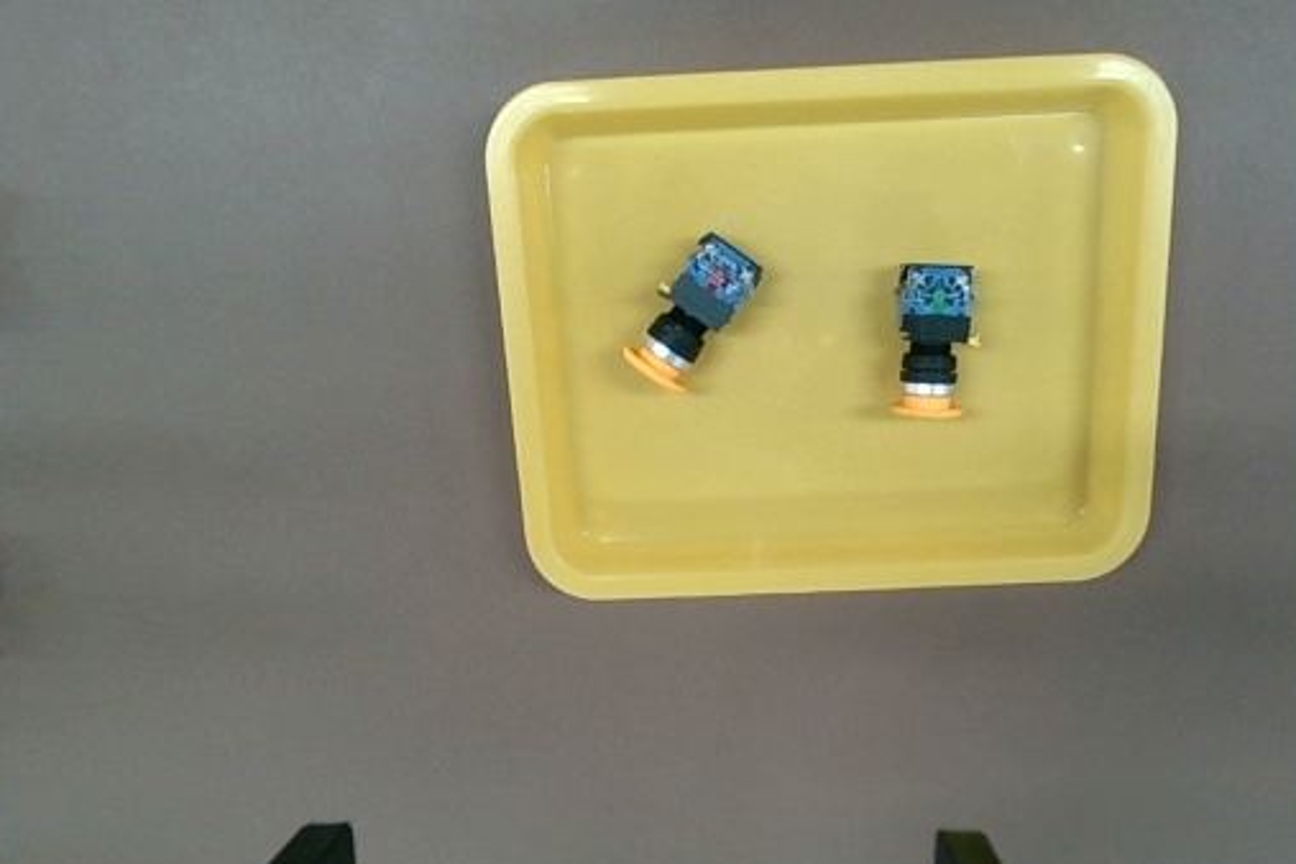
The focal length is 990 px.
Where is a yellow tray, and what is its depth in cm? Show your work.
Location: (763, 479)
Edges: (507, 342), (1161, 314)
Apparent size = sqrt((1161 - 507)^2 + (342 - 314)^2) = 655 px
Real size: about 33.3 cm
Distance = focal length * real size / apparent size = 990 * 33.3 / 655 = 50.3 cm
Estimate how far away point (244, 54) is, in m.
0.497
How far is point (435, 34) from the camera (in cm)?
49.3
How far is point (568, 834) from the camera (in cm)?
61.8
